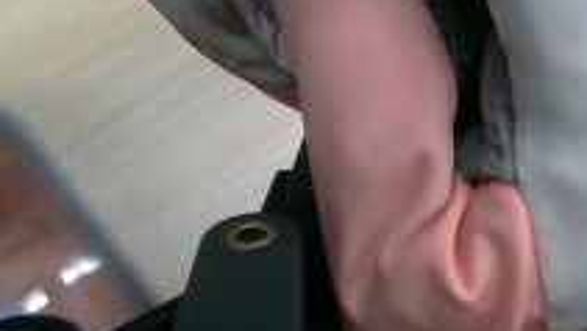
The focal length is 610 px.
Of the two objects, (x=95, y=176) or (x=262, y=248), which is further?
(x=95, y=176)

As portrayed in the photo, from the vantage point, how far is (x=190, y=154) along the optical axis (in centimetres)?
29.4

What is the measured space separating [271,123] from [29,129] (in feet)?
0.34

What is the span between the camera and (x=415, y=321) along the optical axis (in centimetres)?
7.0

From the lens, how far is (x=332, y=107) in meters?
0.07

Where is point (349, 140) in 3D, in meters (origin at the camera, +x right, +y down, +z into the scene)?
(0.006, -0.003, 0.069)

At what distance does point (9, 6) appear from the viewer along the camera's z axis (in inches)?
12.34

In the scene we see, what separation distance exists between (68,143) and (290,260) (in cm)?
24.1

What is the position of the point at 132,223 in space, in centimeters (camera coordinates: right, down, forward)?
(-6.6, 2.4, 27.9)

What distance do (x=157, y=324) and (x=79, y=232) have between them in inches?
8.18

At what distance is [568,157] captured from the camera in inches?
2.48

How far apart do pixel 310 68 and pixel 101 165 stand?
23.3cm

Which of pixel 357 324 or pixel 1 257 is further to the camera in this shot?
pixel 1 257

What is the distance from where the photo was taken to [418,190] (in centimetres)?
6.8

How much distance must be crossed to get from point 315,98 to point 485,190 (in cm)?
2.2

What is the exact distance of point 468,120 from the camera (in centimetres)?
7.4

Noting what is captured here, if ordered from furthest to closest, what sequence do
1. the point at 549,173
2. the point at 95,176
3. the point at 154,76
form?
1. the point at 154,76
2. the point at 95,176
3. the point at 549,173

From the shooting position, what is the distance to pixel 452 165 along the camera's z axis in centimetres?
6.9

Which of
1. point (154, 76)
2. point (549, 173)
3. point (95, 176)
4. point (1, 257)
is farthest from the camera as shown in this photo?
point (154, 76)

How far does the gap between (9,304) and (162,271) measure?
5.4cm

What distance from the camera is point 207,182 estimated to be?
290 millimetres

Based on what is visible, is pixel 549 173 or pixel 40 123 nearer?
pixel 549 173

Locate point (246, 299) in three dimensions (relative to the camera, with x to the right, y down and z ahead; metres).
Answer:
(-0.004, 0.013, 0.066)
